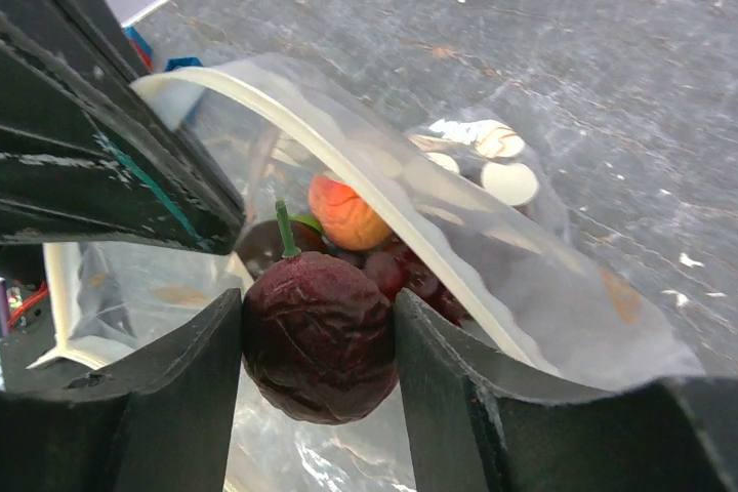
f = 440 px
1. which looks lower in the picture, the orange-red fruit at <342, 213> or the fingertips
The fingertips
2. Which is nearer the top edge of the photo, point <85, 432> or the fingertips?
The fingertips
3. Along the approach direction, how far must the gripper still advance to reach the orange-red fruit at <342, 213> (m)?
0.108 m
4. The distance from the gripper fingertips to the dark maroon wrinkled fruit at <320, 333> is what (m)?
0.023 m
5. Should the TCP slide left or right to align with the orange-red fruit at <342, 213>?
Right
